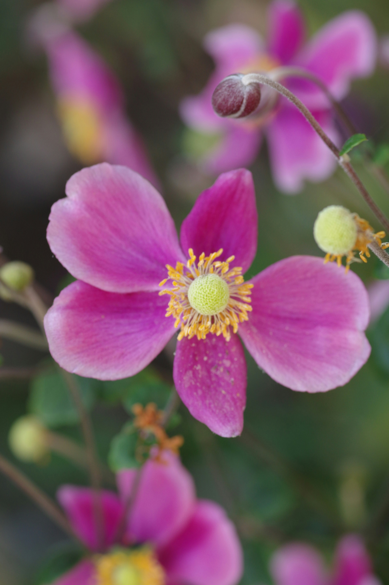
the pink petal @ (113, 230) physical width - 2 centimetres
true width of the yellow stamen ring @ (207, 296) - 2 centimetres
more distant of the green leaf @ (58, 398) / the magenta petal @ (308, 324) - The green leaf
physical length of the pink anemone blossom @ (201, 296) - 7 centimetres
